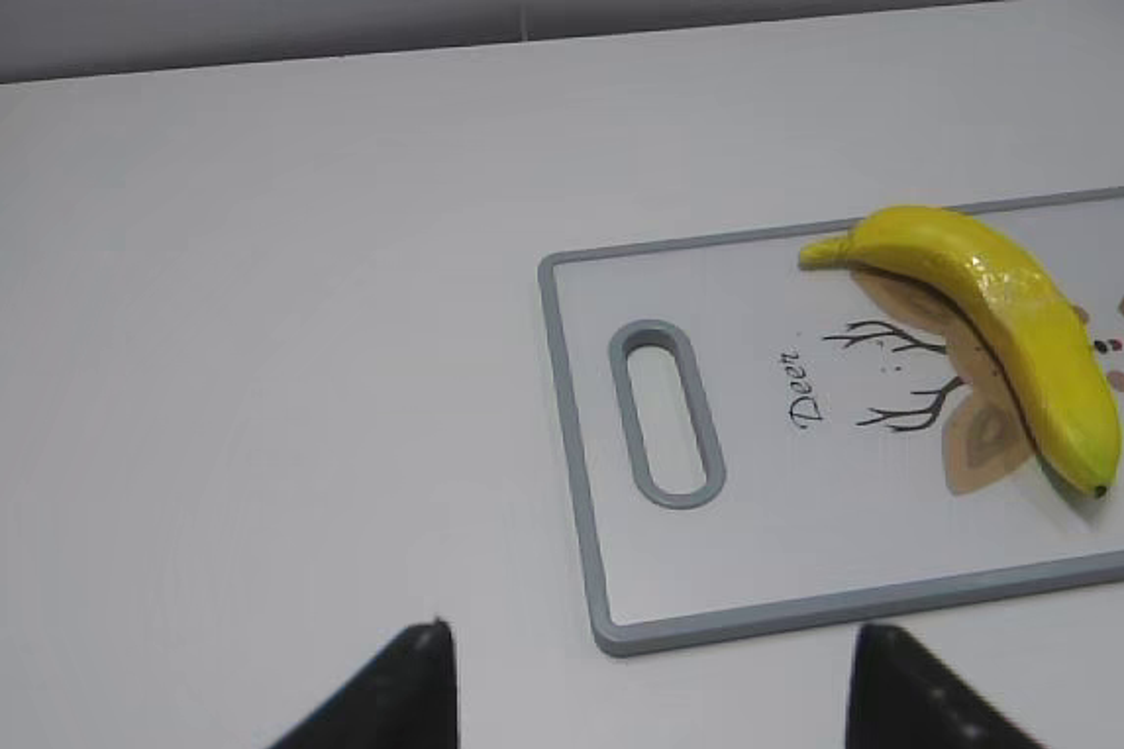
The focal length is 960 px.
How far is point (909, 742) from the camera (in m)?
0.11
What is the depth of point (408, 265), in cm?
50.8
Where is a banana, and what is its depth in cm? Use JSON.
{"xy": [1005, 293], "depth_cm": 43.0}
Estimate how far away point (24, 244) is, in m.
0.53
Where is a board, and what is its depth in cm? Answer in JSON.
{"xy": [873, 489], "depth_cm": 40.8}
